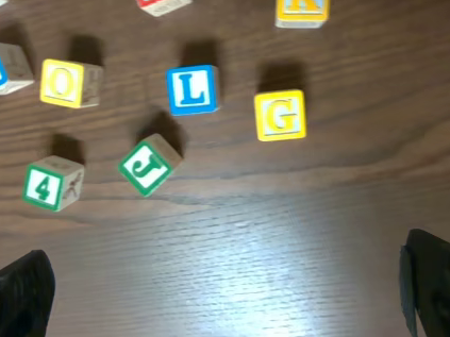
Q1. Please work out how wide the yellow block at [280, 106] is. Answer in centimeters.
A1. 3.0 cm

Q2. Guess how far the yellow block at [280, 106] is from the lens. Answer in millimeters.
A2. 216 mm

